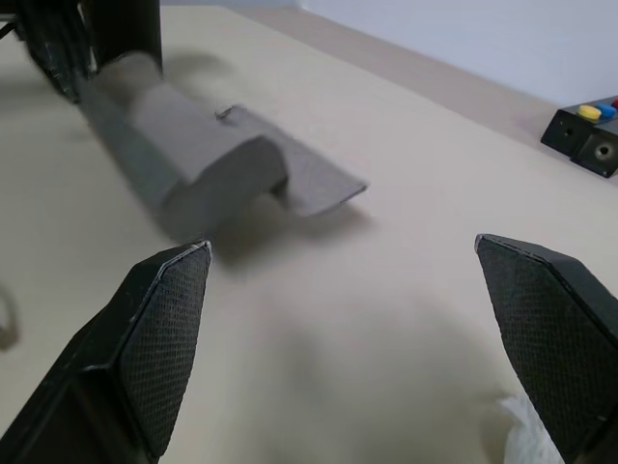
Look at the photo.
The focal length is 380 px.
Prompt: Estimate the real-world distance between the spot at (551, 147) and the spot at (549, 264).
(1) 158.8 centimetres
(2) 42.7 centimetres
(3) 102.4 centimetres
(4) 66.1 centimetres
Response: 2

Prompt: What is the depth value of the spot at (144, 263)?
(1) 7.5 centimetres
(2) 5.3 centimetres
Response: 1

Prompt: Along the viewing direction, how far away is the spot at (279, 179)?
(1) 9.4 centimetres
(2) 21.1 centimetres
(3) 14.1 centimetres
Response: 2

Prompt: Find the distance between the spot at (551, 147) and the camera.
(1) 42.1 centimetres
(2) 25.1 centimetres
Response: 1

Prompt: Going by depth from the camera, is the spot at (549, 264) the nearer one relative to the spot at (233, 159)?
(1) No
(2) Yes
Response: 2

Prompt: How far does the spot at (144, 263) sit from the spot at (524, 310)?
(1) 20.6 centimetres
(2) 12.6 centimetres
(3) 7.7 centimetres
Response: 3

